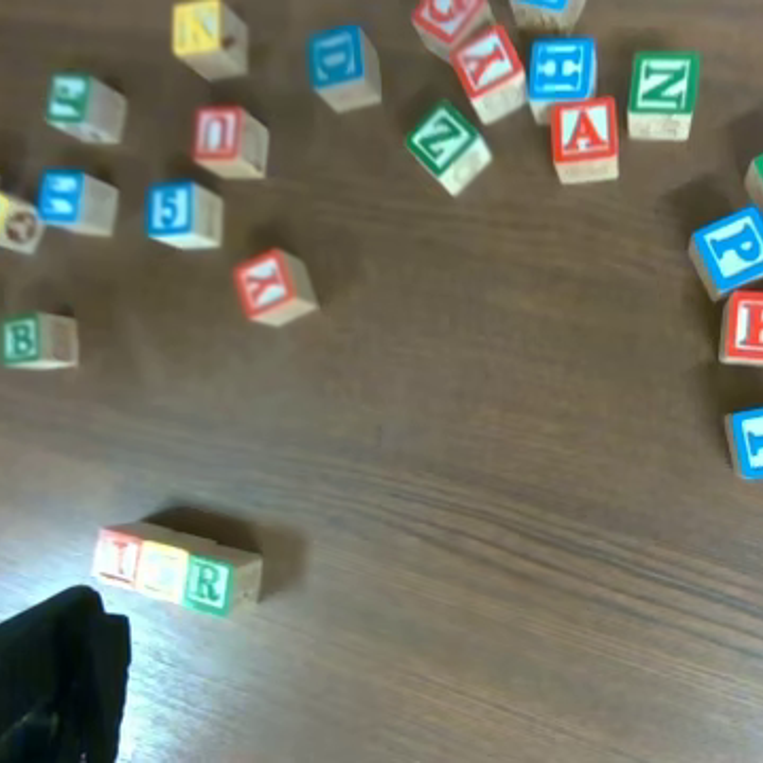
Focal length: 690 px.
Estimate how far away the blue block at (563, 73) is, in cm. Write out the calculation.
Actual span ≈ 3.2 cm
Opposite edges: (528, 73), (594, 73)
Apparent span = 594 − 528 = 66 px
Depth = focal length × actual span ÷ apparent span = 690 × 3.2 ÷ 66 = 33.5 cm
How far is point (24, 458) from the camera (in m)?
0.45
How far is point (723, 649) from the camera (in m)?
0.33
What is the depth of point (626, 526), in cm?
34.4
